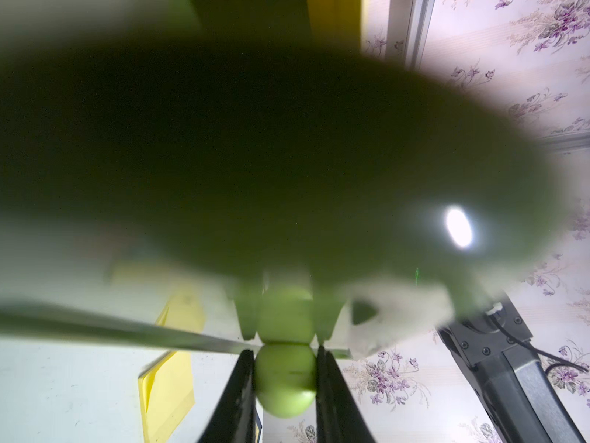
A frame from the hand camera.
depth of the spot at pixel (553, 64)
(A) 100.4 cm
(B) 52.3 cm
(B)
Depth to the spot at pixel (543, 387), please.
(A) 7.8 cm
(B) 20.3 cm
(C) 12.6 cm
(B)
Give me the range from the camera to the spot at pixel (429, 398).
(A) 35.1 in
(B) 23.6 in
(B)
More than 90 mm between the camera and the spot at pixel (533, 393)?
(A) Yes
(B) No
(A)
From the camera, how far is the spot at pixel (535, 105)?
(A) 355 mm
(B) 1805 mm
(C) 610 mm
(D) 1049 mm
(C)
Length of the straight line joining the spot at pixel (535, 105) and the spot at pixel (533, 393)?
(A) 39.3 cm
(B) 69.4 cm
(B)
